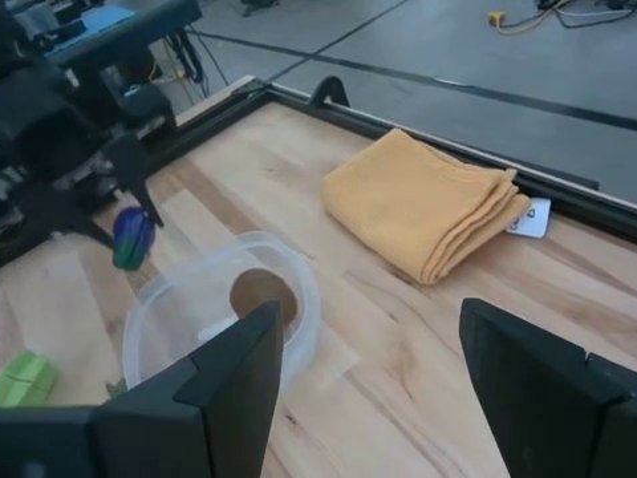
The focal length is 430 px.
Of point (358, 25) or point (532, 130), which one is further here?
point (358, 25)

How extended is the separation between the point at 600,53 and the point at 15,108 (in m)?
2.723

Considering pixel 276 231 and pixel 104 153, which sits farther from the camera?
pixel 276 231

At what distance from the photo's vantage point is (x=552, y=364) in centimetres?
6.8

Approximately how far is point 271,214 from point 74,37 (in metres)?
0.841

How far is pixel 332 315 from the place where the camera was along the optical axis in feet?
1.295

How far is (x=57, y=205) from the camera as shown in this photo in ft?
1.112

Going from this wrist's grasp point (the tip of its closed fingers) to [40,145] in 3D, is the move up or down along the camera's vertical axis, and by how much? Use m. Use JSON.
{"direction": "up", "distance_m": 0.087}

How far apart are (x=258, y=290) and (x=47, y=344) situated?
0.291 m

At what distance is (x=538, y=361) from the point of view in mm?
71

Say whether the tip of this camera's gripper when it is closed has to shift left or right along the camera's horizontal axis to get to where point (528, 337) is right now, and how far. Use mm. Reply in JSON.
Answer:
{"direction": "right", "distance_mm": 25}

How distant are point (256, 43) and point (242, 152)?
382.3cm

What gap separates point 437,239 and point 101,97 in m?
0.978

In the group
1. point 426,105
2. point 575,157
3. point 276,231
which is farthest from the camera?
point 426,105

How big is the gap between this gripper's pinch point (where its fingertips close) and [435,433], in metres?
0.227

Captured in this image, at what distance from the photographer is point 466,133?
208.6cm

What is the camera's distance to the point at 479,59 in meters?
2.575

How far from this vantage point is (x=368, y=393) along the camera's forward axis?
32.9cm

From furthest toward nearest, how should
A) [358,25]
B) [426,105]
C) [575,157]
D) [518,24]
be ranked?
[358,25]
[518,24]
[426,105]
[575,157]

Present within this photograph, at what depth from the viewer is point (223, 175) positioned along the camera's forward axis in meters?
0.649

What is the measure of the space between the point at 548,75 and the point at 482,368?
2.597m

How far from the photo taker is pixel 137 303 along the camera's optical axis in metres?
0.419

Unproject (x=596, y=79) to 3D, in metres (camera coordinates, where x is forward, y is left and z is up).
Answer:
(2.073, -1.373, 0.790)

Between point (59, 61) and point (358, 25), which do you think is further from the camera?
point (358, 25)

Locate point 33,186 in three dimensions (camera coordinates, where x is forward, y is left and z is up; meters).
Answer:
(0.331, 0.215, 0.040)

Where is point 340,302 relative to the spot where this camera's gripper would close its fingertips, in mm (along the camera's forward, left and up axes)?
(295, -7, -40)

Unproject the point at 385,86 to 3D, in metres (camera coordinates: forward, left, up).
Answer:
(2.701, -0.422, 0.954)
